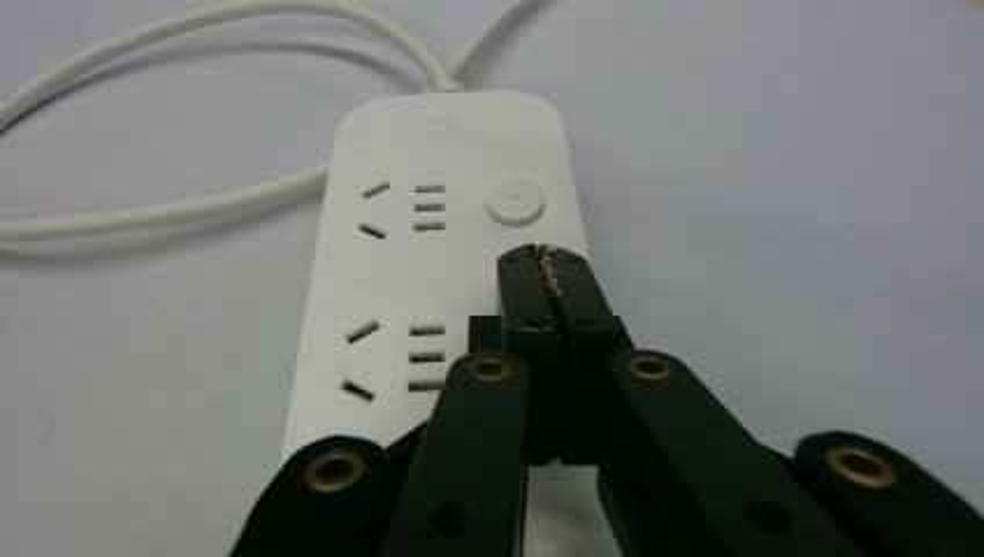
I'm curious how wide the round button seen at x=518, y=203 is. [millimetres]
Roughly 13 mm.

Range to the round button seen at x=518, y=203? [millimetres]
Roughly 121 mm.

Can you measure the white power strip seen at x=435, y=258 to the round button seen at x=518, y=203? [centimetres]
Roughly 2.4 cm.

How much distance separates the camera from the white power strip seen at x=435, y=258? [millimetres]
Roughly 115 mm.

